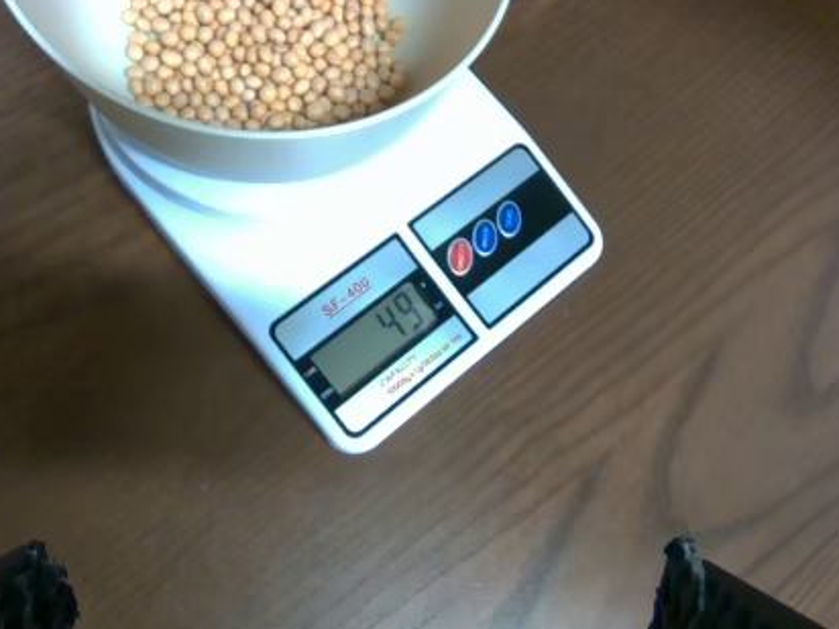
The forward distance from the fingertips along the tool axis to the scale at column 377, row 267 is 188 mm.
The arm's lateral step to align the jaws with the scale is 4 mm to the right.
